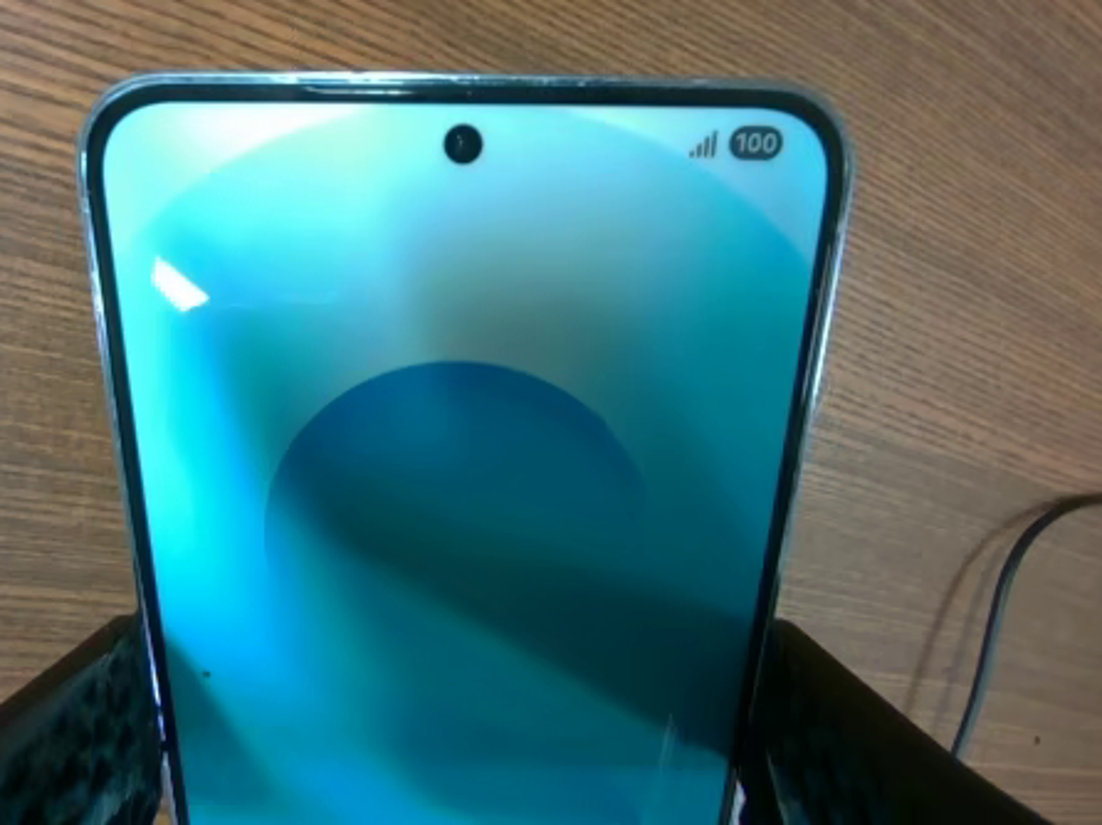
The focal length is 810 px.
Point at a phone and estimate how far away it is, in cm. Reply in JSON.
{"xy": [460, 282], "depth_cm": 8.0}
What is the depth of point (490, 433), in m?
0.084
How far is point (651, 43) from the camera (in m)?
0.185
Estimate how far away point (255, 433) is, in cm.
8.2
